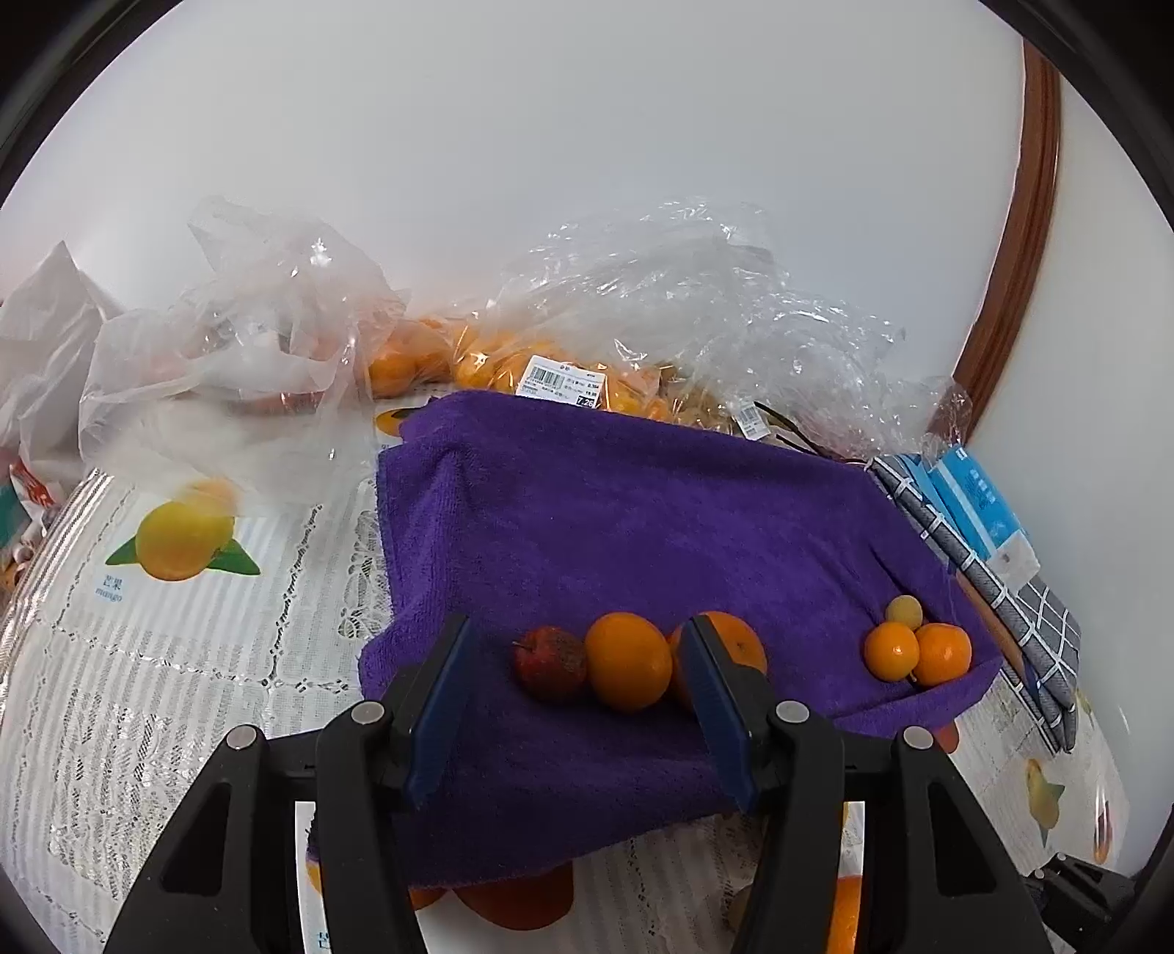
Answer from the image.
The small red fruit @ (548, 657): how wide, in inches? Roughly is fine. The true width of the small red fruit @ (548, 657) is 1 inch.
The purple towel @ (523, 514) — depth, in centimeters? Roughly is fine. The purple towel @ (523, 514) sits 21 centimeters from the camera.
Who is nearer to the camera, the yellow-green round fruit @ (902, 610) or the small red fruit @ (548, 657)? Of the two, the yellow-green round fruit @ (902, 610) and the small red fruit @ (548, 657), the one nearest the camera is the small red fruit.
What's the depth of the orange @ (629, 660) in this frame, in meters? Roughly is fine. The orange @ (629, 660) has a depth from the camera of 0.14 meters.
